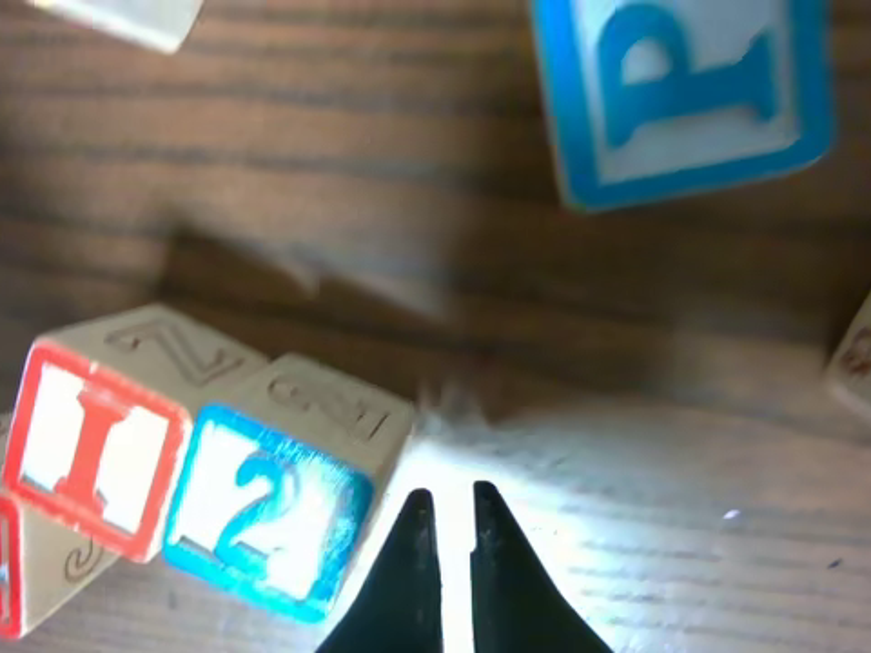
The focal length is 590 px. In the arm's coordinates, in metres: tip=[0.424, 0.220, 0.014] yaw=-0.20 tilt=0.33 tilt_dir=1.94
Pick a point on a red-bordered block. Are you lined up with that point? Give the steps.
Red-bordered block: at (100, 432)
Where the gripper would land: (455, 485)
Offset right in the picture ≈ -0.052 m
Offset up in the picture ≈ 0.018 m
Picture right, in the arm's axes = (cos(yaw), sin(yaw)) = (cos(-0.20), sin(-0.20)) = (0.980, -0.199)
Picture up, in the arm's axes = (-sin(yaw), cos(yaw)) = (0.199, 0.980)
Move = offset right · picture right + offset up · picture up = -0.052 · (0.980, -0.199) + 0.018 · (0.199, 0.980) = (-0.047, 0.028) m
Target = tip + move = (0.424, 0.220) + (-0.047, 0.028) = (0.377, 0.248) m
Distance to move = √((-0.047)² + 0.028²) = 0.055 m
Lined up (within 0.02 m)? 0.055 ≥ 0.02, so no
